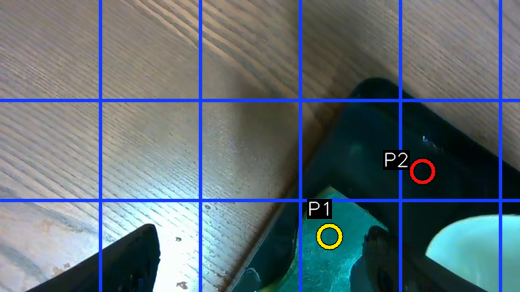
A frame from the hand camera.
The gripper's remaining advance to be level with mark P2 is 15cm.
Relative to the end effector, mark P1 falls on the right.
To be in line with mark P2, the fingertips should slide 16cm right.
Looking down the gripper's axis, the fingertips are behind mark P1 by 10cm.
